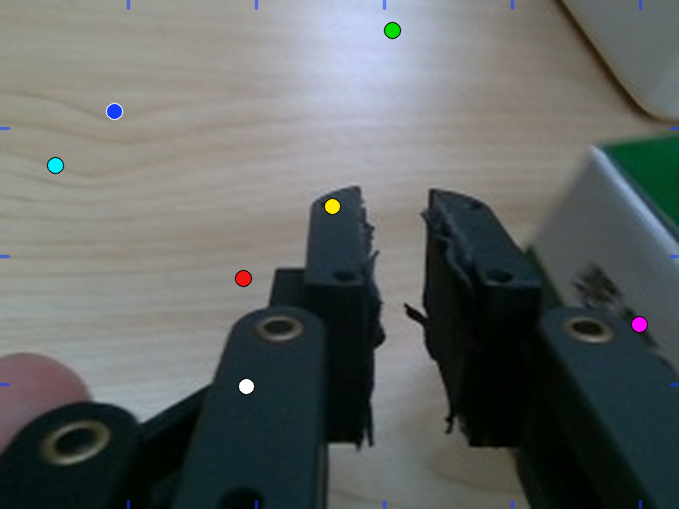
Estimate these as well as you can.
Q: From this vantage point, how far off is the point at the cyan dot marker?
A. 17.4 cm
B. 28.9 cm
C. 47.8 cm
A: A
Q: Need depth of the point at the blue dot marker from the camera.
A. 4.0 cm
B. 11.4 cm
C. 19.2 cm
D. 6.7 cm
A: C
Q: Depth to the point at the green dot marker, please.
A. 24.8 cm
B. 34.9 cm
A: A
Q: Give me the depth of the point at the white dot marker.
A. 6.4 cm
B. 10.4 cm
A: A
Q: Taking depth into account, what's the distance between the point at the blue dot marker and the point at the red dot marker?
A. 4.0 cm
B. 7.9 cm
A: B
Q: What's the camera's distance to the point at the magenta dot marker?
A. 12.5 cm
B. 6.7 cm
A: A
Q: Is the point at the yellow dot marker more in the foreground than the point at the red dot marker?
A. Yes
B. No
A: A
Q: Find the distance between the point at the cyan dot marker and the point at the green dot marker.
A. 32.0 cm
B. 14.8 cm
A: B
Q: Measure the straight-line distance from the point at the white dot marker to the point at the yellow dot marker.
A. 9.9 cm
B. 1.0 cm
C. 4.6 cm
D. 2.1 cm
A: C
